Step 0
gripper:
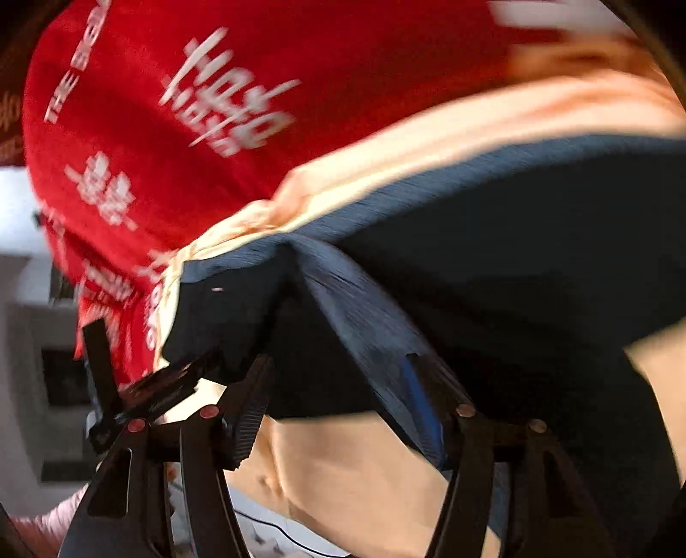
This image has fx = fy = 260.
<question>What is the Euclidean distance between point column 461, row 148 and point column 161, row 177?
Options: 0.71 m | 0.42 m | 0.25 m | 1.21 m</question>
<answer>0.42 m</answer>
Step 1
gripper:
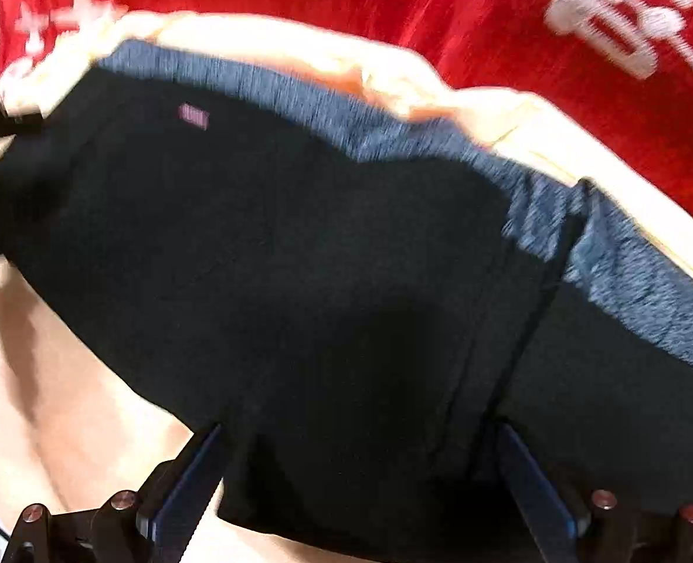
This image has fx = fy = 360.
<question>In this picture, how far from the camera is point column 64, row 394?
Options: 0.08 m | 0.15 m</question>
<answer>0.15 m</answer>
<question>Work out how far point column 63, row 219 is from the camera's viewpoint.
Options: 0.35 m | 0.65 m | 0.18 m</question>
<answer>0.18 m</answer>
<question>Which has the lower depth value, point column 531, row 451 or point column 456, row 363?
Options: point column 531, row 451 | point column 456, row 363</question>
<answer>point column 531, row 451</answer>
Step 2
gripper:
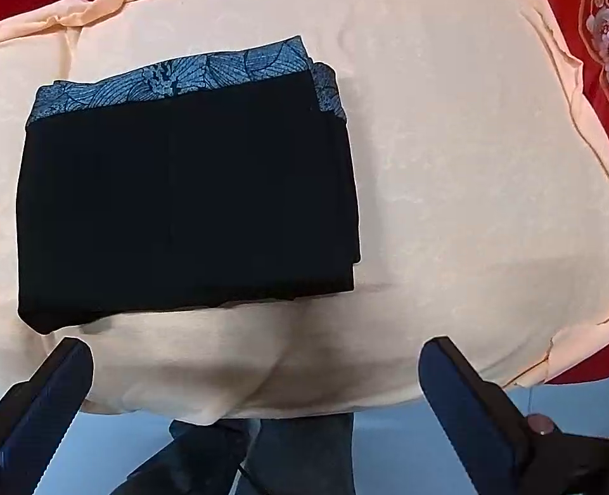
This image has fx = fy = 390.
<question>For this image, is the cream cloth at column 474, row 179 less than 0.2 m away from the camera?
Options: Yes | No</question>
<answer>No</answer>
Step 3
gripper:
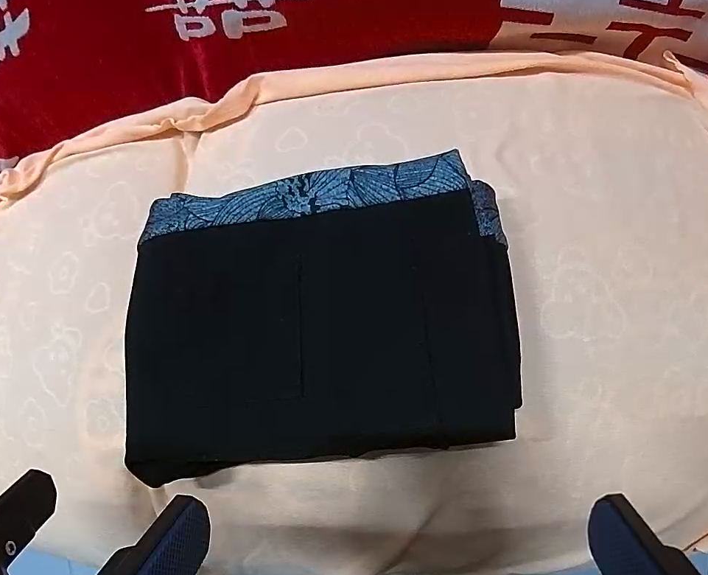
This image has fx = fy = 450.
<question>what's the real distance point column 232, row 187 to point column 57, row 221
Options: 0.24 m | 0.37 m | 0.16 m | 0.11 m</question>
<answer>0.24 m</answer>
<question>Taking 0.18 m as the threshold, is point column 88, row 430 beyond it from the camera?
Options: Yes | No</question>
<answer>Yes</answer>
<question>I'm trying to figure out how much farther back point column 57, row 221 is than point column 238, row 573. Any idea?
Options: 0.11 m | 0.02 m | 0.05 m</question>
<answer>0.11 m</answer>
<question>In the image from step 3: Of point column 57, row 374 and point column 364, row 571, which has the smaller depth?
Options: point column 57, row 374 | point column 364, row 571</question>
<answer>point column 364, row 571</answer>
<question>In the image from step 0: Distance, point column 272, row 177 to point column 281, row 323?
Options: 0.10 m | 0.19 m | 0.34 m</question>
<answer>0.19 m</answer>
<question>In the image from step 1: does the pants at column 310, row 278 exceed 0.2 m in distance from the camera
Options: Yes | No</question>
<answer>No</answer>
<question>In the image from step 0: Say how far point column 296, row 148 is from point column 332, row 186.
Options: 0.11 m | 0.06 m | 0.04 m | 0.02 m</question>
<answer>0.06 m</answer>
